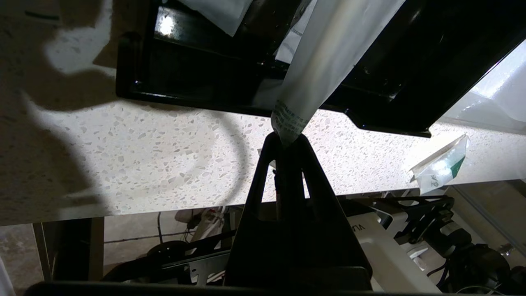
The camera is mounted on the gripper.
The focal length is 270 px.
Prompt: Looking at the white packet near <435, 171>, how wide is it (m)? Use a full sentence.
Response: The breadth of the white packet near <435, 171> is about 0.044 metres.

